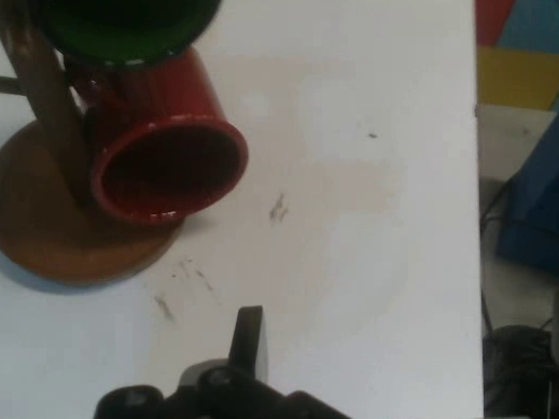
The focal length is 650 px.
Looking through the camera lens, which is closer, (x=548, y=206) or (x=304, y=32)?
(x=304, y=32)

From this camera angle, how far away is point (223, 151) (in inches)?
17.63

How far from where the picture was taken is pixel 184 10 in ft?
1.055

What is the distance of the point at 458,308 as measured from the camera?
475 mm

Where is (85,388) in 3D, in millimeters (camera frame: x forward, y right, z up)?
(433, -127, -118)

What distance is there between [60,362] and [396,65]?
37.2 cm

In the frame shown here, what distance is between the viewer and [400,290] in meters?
0.480

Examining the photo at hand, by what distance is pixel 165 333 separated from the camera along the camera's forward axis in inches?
17.87

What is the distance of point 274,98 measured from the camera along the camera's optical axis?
560 millimetres

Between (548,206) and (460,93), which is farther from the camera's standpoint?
(548,206)

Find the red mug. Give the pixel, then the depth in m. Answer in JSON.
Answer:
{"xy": [164, 156], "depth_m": 0.478}

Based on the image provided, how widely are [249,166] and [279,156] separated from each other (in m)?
0.026

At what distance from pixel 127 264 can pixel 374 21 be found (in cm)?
32.7

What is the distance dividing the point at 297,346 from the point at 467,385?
0.120 m

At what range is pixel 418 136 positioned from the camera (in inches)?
21.61

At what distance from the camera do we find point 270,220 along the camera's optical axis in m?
0.502

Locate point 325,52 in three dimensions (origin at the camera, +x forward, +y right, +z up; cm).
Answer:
(58.9, 4.2, 14.2)

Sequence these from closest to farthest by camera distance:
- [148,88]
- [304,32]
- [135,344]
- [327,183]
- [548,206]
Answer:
[148,88], [135,344], [327,183], [304,32], [548,206]
